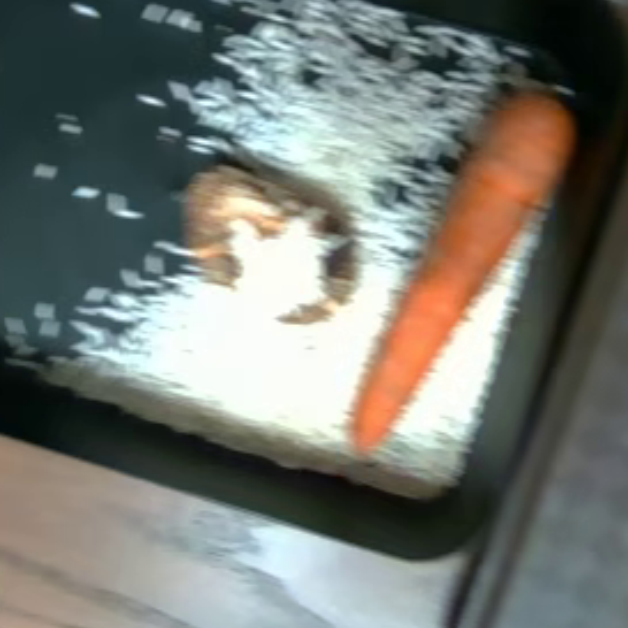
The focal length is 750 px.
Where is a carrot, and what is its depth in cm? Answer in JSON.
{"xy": [511, 169], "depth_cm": 23.4}
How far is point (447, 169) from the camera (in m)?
0.264
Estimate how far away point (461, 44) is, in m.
0.262
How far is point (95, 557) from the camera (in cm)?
28.6
